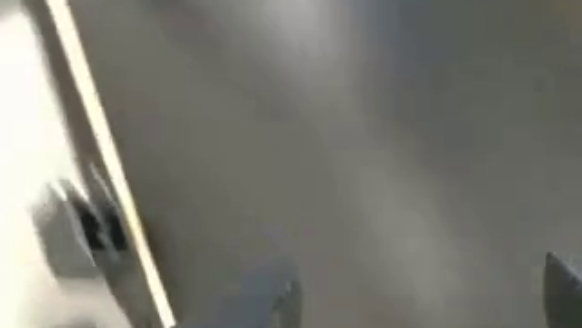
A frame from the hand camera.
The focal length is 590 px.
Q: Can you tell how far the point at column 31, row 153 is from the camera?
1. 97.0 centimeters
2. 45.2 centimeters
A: 2
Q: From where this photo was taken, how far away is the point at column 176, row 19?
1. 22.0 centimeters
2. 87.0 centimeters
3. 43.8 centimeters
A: 3
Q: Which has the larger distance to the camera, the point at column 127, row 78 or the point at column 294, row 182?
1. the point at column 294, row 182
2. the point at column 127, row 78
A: 2
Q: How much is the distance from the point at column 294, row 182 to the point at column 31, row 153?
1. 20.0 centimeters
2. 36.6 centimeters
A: 1
